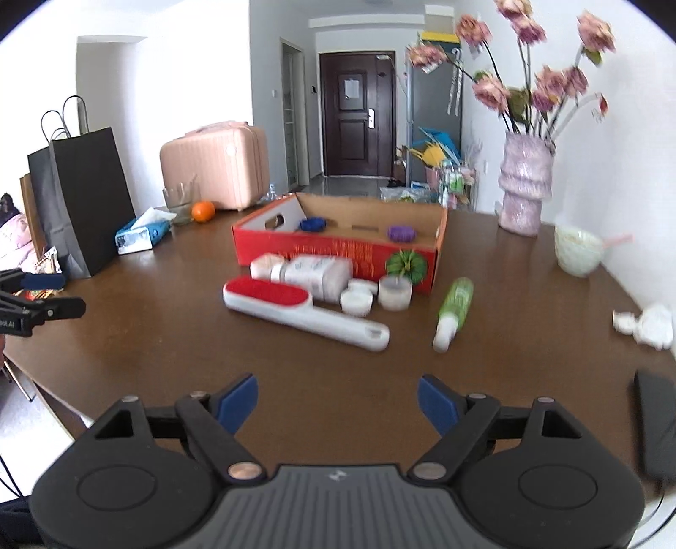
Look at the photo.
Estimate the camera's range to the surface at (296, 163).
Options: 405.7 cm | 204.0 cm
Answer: 405.7 cm
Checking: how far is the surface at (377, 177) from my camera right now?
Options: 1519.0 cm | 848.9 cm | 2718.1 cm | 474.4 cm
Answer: 474.4 cm
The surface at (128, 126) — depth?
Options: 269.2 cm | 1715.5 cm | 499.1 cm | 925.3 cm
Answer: 269.2 cm
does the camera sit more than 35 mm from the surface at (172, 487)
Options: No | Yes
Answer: Yes
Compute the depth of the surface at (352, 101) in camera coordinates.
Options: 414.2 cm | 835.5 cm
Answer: 414.2 cm
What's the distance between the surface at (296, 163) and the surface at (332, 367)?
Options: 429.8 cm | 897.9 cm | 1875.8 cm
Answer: 429.8 cm
